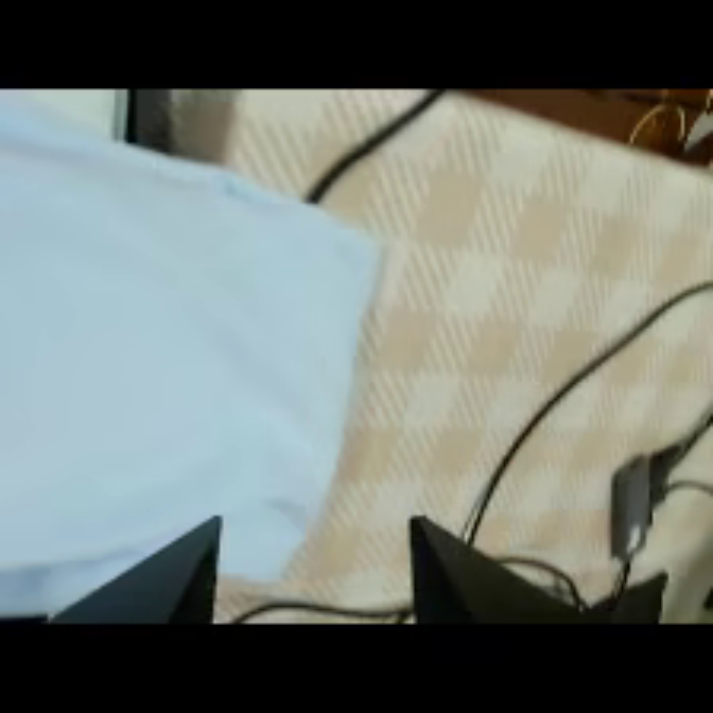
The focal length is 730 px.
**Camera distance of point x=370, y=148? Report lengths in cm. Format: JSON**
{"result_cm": 36.1}

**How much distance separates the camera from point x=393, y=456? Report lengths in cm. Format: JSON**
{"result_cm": 46.3}

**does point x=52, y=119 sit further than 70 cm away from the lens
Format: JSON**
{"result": false}

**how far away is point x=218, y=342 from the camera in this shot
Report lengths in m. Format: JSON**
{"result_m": 0.352}

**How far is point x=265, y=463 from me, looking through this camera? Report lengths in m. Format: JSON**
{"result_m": 0.397}

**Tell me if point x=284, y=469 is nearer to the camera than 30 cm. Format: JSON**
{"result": false}

